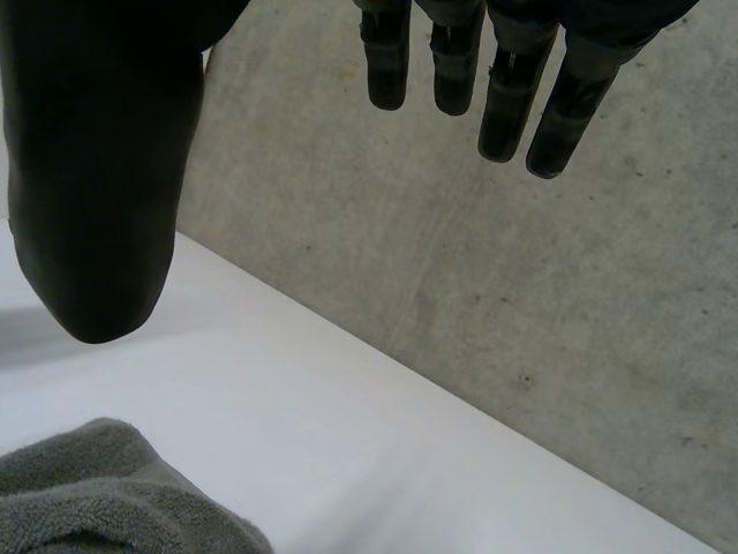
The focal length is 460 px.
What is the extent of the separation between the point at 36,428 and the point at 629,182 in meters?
0.700

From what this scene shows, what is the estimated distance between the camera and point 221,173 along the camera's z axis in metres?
0.907

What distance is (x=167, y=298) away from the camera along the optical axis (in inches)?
26.35

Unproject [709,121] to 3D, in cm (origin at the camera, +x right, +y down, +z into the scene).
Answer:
(41.6, -18.3, 54.2)

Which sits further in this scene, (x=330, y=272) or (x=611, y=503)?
(x=330, y=272)

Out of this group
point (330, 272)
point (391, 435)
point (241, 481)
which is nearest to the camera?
point (241, 481)

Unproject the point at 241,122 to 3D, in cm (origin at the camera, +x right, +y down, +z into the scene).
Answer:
(-23.9, -29.1, 87.9)

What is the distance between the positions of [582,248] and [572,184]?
8.9 cm

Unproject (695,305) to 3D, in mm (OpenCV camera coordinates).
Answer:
(411, 40, 559)

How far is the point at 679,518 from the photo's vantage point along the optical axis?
1.897 ft

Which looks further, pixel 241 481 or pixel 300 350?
pixel 300 350

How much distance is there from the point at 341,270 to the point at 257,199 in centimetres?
22.8

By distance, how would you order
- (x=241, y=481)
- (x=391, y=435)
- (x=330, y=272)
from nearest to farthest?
(x=241, y=481)
(x=391, y=435)
(x=330, y=272)

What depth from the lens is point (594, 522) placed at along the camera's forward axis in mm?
523

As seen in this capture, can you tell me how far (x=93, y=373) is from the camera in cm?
46.6

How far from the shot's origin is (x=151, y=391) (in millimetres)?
472

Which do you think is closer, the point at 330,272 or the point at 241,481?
the point at 241,481

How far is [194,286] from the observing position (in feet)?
2.413

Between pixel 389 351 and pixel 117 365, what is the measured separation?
1.339 ft

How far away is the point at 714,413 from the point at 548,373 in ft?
0.639

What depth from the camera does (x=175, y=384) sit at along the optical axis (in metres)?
0.494

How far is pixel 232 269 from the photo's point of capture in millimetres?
869

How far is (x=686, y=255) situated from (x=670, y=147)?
0.137 m
